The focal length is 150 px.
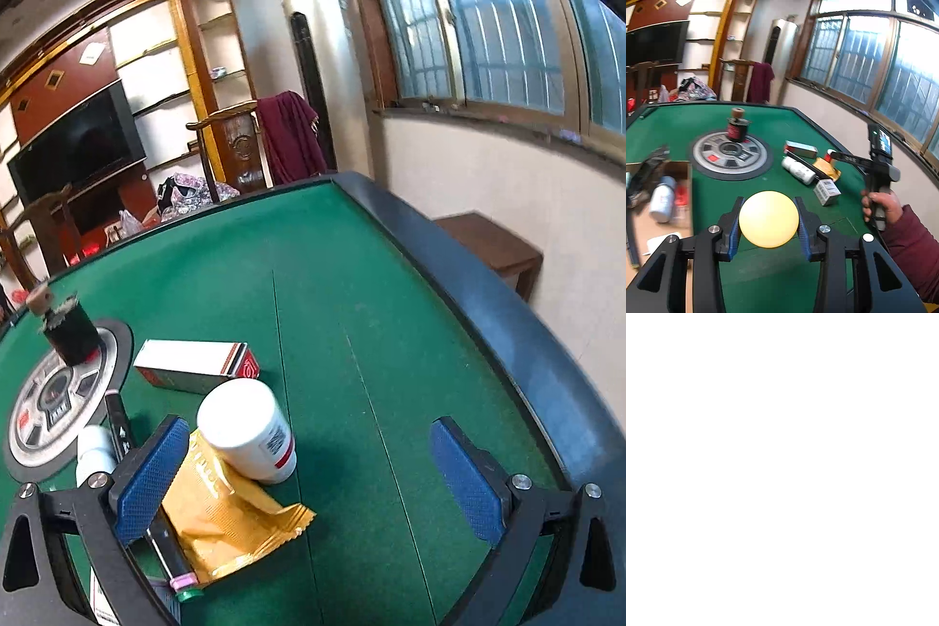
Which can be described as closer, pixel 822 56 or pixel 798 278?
pixel 798 278

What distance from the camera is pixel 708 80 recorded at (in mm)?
1795

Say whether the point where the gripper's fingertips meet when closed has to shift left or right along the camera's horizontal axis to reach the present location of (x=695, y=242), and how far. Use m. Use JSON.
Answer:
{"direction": "left", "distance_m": 0.033}

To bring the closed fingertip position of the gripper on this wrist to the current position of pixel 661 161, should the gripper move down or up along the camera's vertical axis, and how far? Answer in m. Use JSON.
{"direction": "up", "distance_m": 0.034}

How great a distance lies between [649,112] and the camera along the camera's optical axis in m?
0.420

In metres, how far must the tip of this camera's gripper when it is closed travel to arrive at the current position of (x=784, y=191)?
0.179

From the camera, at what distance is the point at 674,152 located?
0.975 ft

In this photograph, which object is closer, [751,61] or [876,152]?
[876,152]

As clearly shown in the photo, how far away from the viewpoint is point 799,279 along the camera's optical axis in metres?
0.160

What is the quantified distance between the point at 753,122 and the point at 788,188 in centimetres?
33.8

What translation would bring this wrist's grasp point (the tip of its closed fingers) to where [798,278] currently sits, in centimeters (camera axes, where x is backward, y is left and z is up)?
(-3.1, -3.9, -13.5)

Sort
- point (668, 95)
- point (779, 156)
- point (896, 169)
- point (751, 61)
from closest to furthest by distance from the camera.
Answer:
point (896, 169)
point (779, 156)
point (751, 61)
point (668, 95)

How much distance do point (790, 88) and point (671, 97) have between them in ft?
5.553

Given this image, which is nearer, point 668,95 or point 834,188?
point 834,188

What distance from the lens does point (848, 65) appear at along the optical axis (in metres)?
1.353

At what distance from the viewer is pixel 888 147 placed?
0.917 ft

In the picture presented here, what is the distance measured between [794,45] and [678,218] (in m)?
2.337

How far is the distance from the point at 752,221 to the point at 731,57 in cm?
234.8

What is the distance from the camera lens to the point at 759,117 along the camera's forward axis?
2.018ft

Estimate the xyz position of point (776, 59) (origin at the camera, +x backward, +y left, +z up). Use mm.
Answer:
(-1697, 51, 1316)

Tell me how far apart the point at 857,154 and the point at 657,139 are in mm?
1373

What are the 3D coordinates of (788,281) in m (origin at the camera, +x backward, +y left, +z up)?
(-0.153, -0.013, -0.175)

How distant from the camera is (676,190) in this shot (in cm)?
20.6

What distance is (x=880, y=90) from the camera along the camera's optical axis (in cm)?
102.7

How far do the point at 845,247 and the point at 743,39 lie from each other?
2324 mm

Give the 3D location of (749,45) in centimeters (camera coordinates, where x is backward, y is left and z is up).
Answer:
(-167.1, 43.2, 161.2)

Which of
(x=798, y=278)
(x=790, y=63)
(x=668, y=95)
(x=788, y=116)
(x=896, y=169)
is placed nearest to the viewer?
(x=798, y=278)
